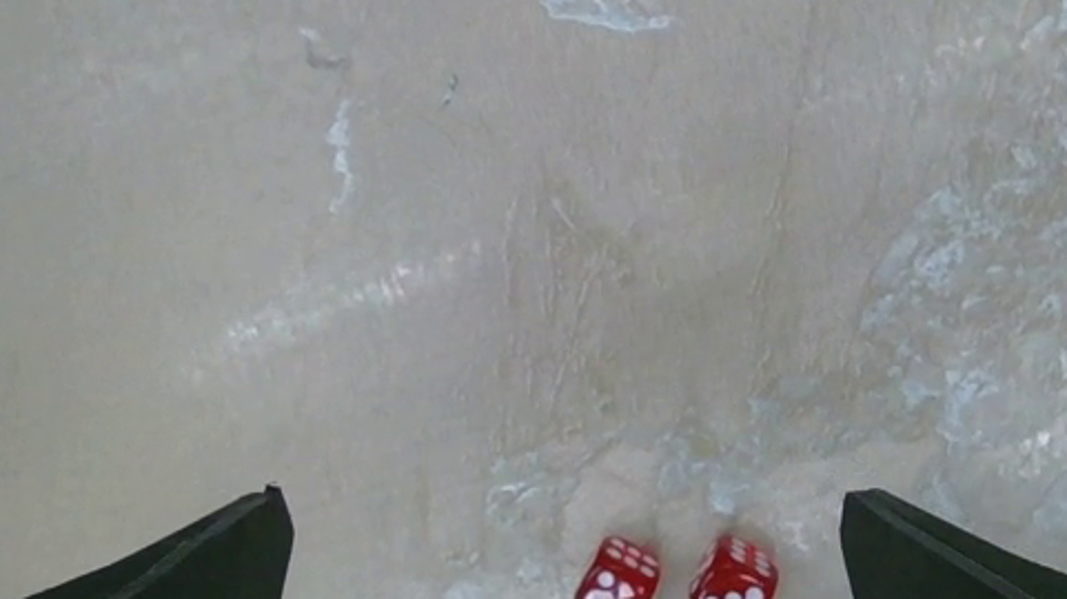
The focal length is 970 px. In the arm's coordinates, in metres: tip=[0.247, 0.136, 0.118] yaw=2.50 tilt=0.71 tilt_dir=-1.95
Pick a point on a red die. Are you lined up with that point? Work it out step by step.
Red die: pixel (620, 584)
Where the gripper would land if it went straight down: (657, 389)
Offset right in the image ≈ -0.008 m
Offset up in the image ≈ -0.049 m
Image right, in the arm's axes = (cos(yaw), sin(yaw)) = (cos(2.50), sin(2.50)) = (-0.801, 0.598)
Image up, in the arm's axes = (-sin(yaw), cos(yaw)) = (-0.598, -0.801)
Move = offset right × image right + offset up × image up = -0.008 × (-0.801, 0.598) + (-0.049) × (-0.598, -0.801) = (0.036, 0.034) m
Target = tip + move = (0.247, 0.136) + (0.036, 0.034) = (0.283, 0.170) m
Distance to move = √(0.036² + 0.034²) = 0.050 m
Lined up (within 0.02 m)? 0.050 ≥ 0.02, so no
